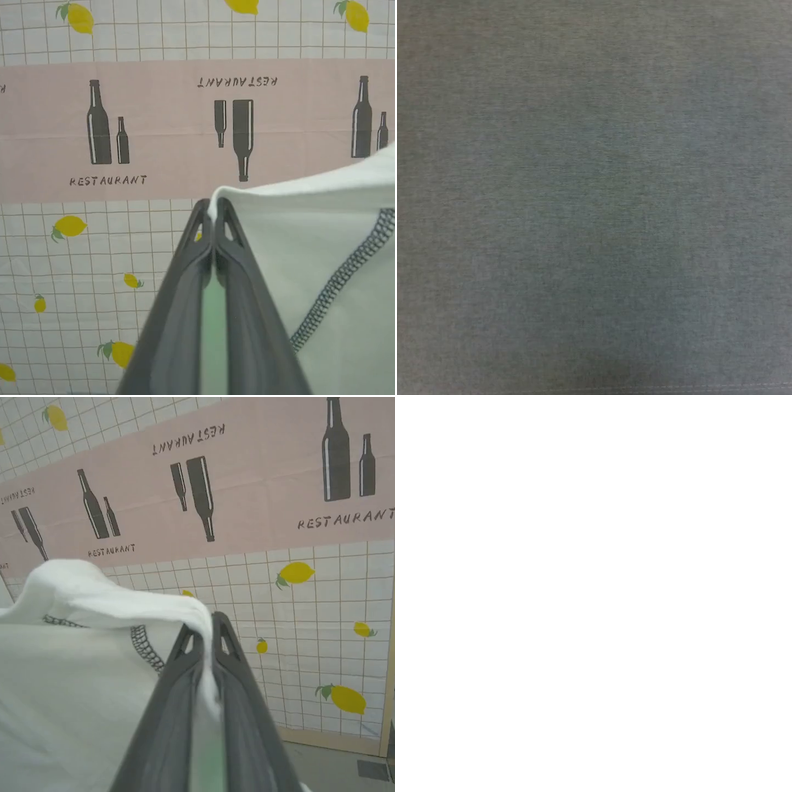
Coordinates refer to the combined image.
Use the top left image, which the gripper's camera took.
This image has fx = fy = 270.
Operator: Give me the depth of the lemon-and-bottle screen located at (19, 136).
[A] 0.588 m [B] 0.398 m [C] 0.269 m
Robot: [A] 0.588 m
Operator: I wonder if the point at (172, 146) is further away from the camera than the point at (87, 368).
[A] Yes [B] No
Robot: [B] No
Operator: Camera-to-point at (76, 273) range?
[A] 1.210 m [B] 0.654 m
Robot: [B] 0.654 m
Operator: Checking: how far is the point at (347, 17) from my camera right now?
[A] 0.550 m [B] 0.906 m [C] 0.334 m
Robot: [A] 0.550 m
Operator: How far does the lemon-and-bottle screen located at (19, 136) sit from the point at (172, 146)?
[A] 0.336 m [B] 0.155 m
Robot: [A] 0.336 m
